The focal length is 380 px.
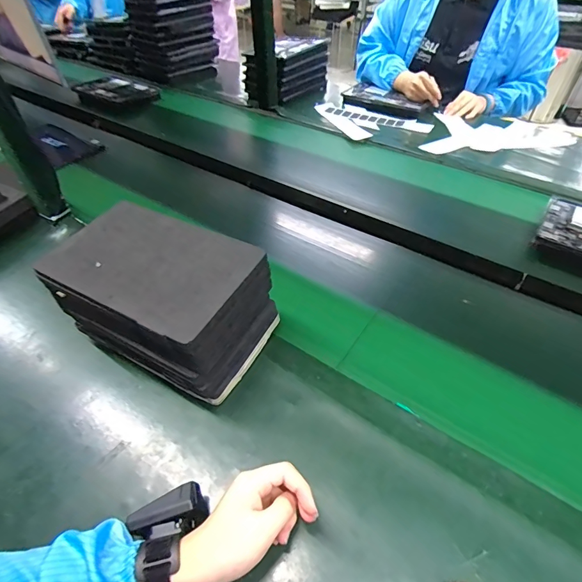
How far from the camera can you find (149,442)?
1.492ft

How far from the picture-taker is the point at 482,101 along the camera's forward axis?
43.92 inches

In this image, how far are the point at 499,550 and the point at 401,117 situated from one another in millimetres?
1042

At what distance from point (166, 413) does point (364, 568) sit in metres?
0.279

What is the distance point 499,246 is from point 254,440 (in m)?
0.607

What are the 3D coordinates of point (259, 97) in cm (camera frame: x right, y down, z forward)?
(-9.2, -57.3, 112.1)

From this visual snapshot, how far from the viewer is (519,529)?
376 millimetres

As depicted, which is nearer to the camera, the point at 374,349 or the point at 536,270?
the point at 374,349

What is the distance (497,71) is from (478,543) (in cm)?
126.0

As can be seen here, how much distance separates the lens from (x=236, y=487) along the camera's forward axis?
345 millimetres

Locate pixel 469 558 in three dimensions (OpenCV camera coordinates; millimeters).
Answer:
(172, 257, 363)

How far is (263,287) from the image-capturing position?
482mm

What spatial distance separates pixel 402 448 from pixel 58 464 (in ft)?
1.313

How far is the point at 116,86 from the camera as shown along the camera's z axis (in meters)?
1.243

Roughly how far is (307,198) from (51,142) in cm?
79.5

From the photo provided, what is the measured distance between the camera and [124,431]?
18.37 inches

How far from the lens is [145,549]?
329mm

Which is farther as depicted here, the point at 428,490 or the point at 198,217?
the point at 198,217

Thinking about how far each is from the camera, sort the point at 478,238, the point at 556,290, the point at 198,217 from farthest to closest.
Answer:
the point at 198,217 > the point at 478,238 > the point at 556,290

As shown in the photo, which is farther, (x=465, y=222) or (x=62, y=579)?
(x=465, y=222)

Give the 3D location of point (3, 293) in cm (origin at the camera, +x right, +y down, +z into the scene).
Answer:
(-49.4, 0.5, 65.0)

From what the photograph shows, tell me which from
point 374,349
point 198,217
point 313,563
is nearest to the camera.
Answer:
point 313,563

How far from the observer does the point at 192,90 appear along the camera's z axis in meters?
1.403
